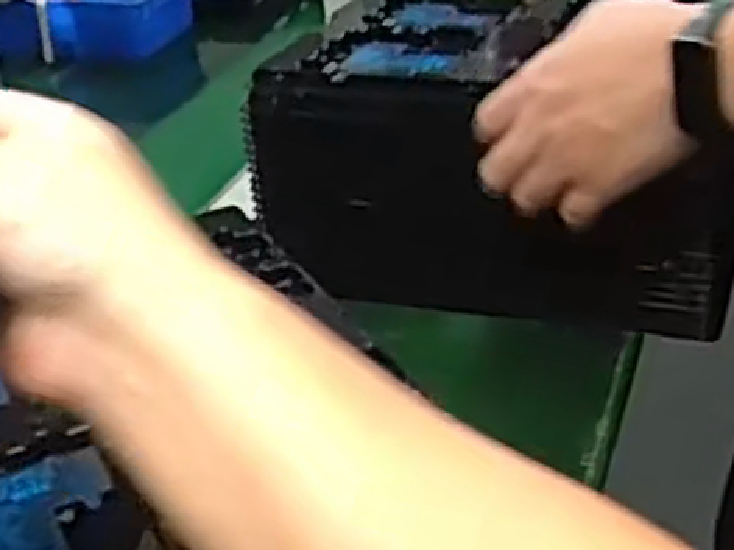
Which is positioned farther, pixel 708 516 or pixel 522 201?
pixel 708 516

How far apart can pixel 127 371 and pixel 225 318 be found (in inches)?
1.14

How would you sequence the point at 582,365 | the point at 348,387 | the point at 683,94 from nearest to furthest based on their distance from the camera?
the point at 348,387, the point at 683,94, the point at 582,365

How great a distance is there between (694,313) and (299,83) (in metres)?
0.282

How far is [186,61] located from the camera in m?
1.386

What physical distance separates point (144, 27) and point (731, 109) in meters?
0.909

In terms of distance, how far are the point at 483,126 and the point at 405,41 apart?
19.8 centimetres

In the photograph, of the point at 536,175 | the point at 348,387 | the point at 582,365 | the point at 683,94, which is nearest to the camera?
the point at 348,387

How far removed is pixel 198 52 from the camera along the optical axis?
146.7 cm

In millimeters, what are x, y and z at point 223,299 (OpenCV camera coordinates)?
(-37, 6, 315)

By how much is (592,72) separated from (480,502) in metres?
0.337

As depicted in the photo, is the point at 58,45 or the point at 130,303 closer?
the point at 130,303

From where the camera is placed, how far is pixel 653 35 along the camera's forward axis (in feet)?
1.800

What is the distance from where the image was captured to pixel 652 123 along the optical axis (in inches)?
22.30

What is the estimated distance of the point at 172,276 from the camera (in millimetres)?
317

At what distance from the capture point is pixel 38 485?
47.5 cm

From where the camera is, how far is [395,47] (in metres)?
0.816

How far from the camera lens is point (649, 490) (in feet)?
3.473

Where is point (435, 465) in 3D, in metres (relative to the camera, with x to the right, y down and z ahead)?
(0.017, 0.046, 0.295)

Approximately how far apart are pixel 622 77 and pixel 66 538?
319mm

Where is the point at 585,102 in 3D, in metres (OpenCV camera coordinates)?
(0.105, -0.084, 0.587)

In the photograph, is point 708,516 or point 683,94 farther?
point 708,516

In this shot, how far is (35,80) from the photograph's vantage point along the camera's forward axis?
1307 mm
